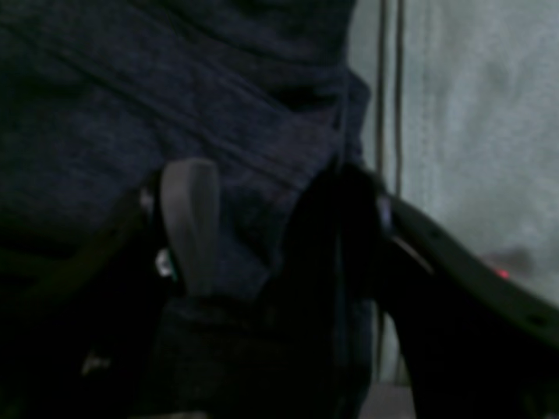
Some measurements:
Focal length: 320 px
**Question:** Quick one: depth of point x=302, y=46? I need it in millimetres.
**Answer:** Its depth is about 113mm.

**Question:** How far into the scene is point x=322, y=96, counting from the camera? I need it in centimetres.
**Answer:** About 11.2cm.

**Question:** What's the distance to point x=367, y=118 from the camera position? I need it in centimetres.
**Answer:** I'd estimate 12.9cm.

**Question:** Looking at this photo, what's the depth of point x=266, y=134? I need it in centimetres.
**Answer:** Approximately 11.2cm.

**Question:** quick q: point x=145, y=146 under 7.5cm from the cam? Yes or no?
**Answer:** no

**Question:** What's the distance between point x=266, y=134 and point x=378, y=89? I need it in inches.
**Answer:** Estimated: 2.1in.

